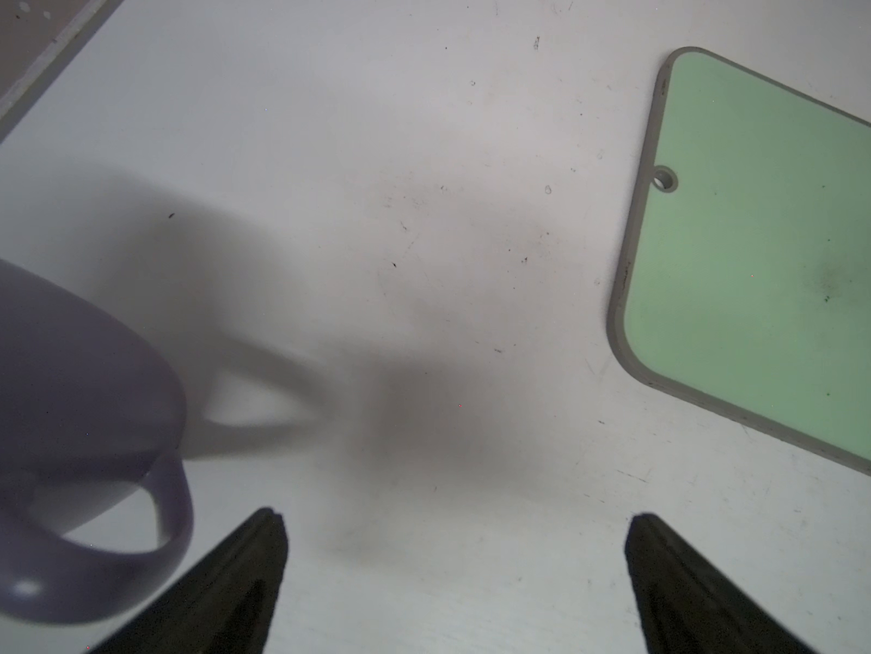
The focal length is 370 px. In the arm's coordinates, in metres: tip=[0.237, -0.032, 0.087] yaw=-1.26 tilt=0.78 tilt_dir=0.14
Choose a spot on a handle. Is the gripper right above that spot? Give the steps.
Handle: at (36, 575)
Going straight down, the gripper lands at: (435, 490)
Error right in the image ~ -0.083 m
Error up in the image ~ -0.002 m
Image right, in the arm's axes = (cos(yaw), sin(yaw)) = (cos(-1.26), sin(-1.26)) = (0.306, -0.952)
Image up, in the arm's axes = (-sin(yaw), cos(yaw)) = (0.952, 0.306)
Move = error right * image right + error up * image up = -0.083 * (0.306, -0.952) + (-0.002) * (0.952, 0.306) = (-0.027, 0.078) m
New position = tip + move = (0.237, -0.032) + (-0.027, 0.078) = (0.210, 0.046) m
Length of the move = sqrt((-0.027)**2 + 0.078**2) = 0.083 m
Lined up (within 0.02 m)? 0.083 >= 0.02, so no
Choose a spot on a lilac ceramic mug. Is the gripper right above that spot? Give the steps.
Lilac ceramic mug: at (65, 405)
Going straight down, the gripper lands at: (435, 490)
Error right in the image ~ -0.102 m
Error up in the image ~ 0.029 m
Image right, in the arm's axes = (cos(yaw), sin(yaw)) = (cos(-1.26), sin(-1.26)) = (0.306, -0.952)
Image up, in the arm's axes = (-sin(yaw), cos(yaw)) = (0.952, 0.306)
Move = error right * image right + error up * image up = -0.102 * (0.306, -0.952) + 0.029 * (0.952, 0.306) = (-0.004, 0.106) m
New position = tip + move = (0.237, -0.032) + (-0.004, 0.106) = (0.233, 0.074) m
Length of the move = sqrt((-0.004)**2 + 0.106**2) = 0.106 m
Lined up (within 0.02 m)? 0.106 >= 0.02, so no
